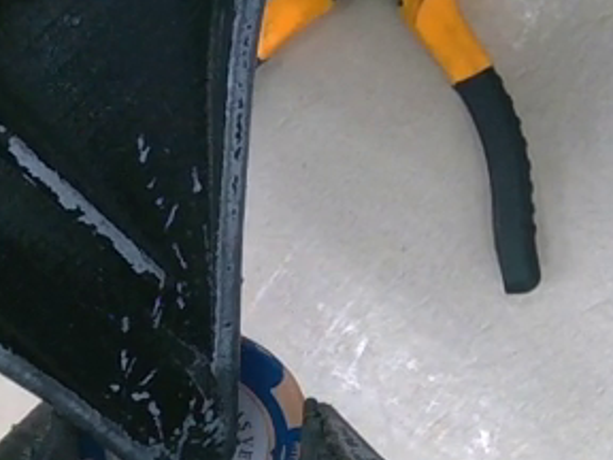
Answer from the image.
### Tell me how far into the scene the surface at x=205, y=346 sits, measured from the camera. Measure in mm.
130

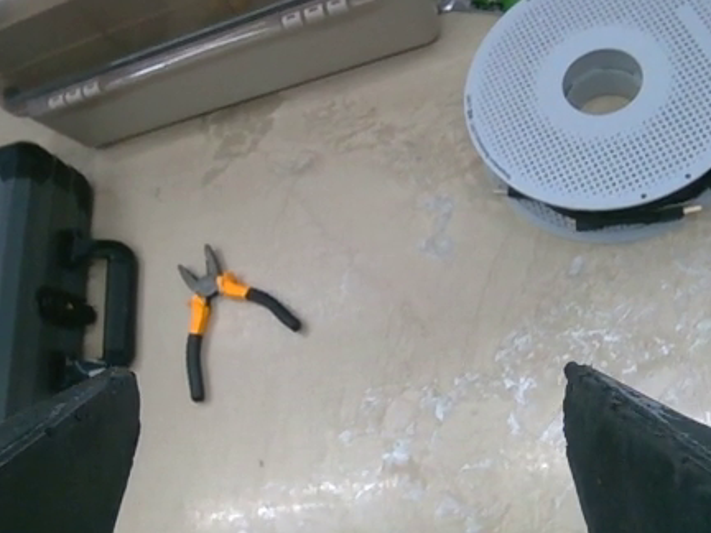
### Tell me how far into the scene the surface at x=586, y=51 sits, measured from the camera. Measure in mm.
518

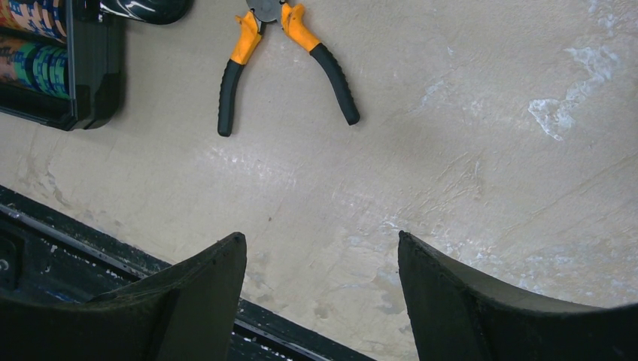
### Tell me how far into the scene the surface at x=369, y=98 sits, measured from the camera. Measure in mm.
240

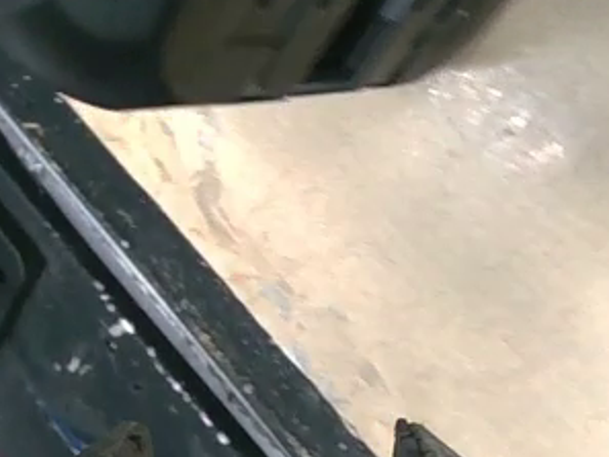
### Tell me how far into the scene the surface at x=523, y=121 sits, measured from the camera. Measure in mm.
210

